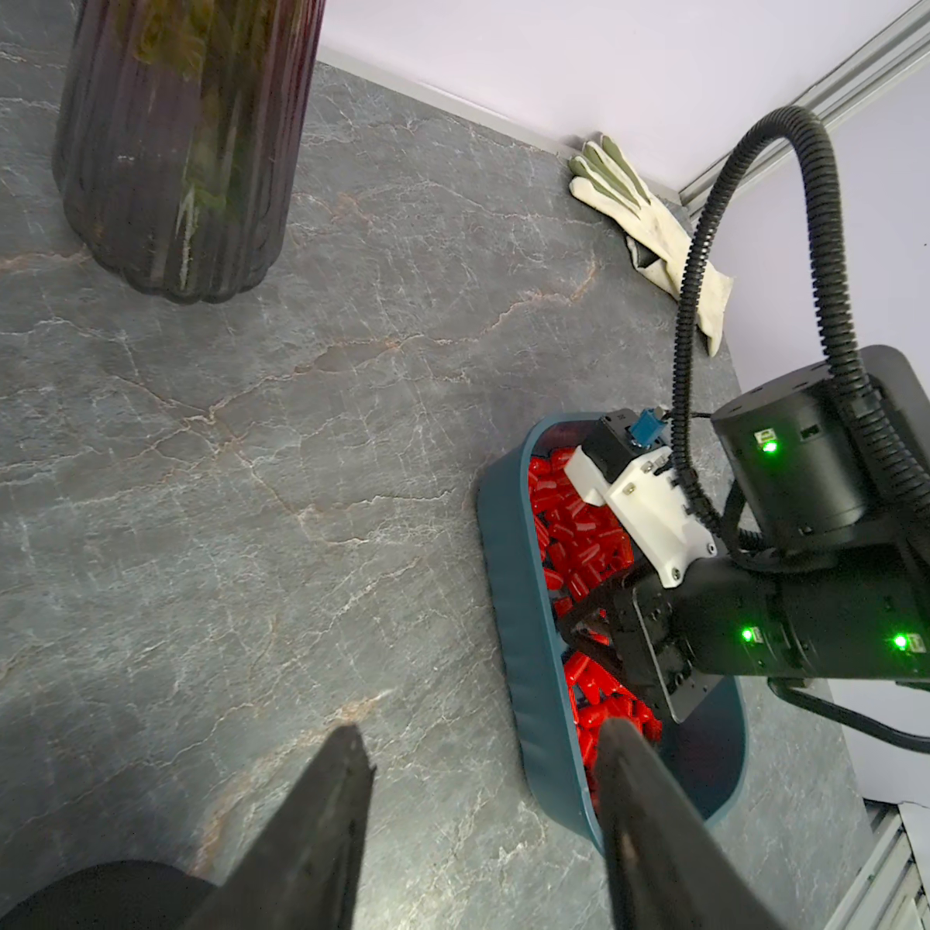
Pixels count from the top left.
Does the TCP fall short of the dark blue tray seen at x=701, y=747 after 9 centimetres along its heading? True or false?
true
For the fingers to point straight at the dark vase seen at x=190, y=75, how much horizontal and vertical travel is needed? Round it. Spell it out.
left by ten centimetres, then up by twelve centimetres
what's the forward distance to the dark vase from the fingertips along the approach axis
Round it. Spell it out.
sixteen centimetres
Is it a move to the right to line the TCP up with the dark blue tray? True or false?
true
